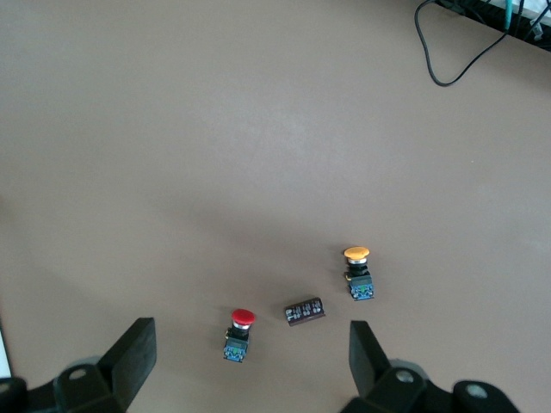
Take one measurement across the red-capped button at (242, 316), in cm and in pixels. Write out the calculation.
Physical size ≈ 3.7 cm
Edges: (233, 313), (254, 321)
Size in pixels = √((254 − 233)² + (321 − 313)²) = 22 px
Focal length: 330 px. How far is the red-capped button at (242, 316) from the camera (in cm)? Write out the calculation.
Distance = focal length × physical size / size in pixels = 330 × 3.7 / 22 = 55.5 cm
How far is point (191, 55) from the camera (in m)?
0.522
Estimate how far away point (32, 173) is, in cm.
54.4
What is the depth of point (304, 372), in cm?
56.9
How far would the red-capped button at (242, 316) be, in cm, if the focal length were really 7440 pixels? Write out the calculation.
Distance = focal length × physical size / size in pixels = 7440 × 3.7 / 22 = 1251.3 cm
